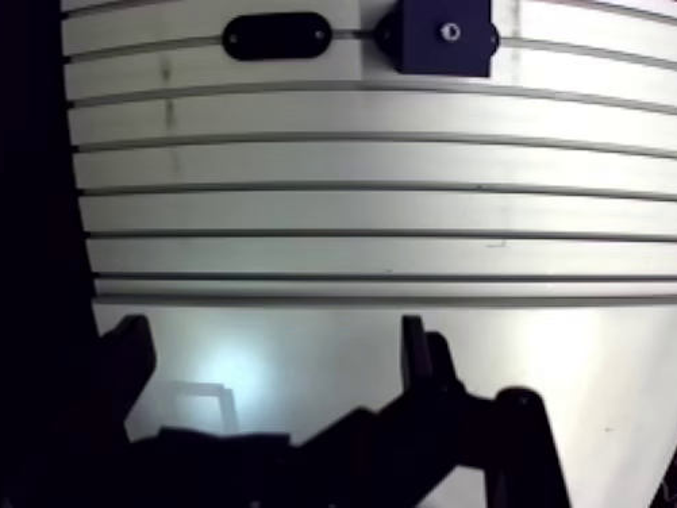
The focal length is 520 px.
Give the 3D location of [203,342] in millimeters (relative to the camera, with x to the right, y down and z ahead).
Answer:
(-157, 101, 580)

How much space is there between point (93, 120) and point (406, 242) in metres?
0.36

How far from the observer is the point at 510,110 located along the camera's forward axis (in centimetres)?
47.9

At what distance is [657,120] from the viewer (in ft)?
1.54

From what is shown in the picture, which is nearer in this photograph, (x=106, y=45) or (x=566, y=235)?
(x=106, y=45)

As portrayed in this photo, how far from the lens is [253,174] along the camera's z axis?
516 mm

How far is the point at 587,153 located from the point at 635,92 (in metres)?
0.09

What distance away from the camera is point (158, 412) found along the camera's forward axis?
24.55 inches

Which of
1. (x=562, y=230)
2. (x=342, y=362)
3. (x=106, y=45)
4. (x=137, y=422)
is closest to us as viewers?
(x=106, y=45)

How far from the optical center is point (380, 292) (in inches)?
21.89

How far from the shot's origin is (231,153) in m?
0.51

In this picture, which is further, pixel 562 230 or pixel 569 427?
pixel 569 427

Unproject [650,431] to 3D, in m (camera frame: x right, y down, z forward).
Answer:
(0.440, 0.251, 0.604)

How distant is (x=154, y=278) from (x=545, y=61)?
1.571ft

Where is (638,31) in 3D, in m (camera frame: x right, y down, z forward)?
(0.308, -0.235, 0.436)

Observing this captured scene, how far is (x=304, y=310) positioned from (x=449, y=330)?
6.33 inches

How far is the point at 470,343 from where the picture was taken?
56.6cm

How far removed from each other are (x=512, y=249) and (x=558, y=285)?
75mm

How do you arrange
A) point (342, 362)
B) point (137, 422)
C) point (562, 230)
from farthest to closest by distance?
point (137, 422) → point (342, 362) → point (562, 230)

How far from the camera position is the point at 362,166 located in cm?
50.9

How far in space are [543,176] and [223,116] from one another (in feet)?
1.08

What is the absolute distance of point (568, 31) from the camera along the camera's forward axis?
445 millimetres

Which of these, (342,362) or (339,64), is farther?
(342,362)
